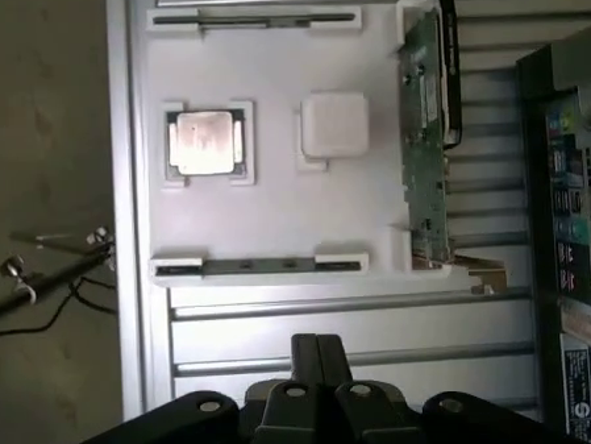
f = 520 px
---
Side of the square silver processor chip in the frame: left.
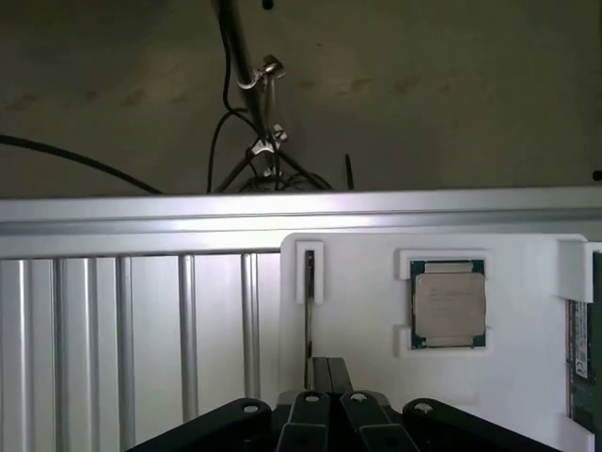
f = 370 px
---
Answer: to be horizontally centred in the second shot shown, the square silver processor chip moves left.
